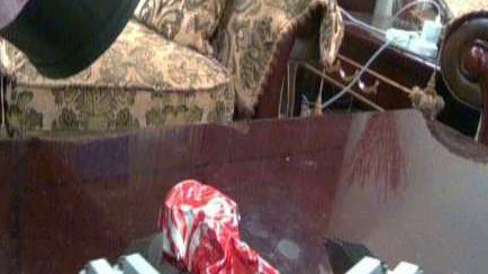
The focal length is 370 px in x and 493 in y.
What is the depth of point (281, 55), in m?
0.984
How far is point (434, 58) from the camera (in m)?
1.196
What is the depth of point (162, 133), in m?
0.454
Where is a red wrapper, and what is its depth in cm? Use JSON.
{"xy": [208, 239], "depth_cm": 22.6}
